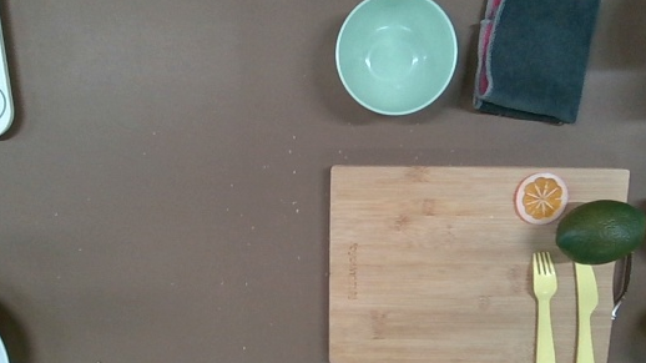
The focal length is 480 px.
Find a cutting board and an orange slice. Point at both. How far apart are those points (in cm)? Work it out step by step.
Cutting board: pixel (430, 242), depth ≈ 54.7 cm
Orange slice: pixel (541, 195), depth ≈ 52.9 cm
Gap in the image plane ≈ 13.0 cm
Depth gap = 54.7 − 52.9 = 1.8 cm
Straight-line distance = √(gap in the image plane² + depth gap²) = √(13.0² + 1.8²) = 13.1 cm
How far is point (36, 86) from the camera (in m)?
0.551
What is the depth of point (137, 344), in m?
0.600
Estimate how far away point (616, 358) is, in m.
0.574
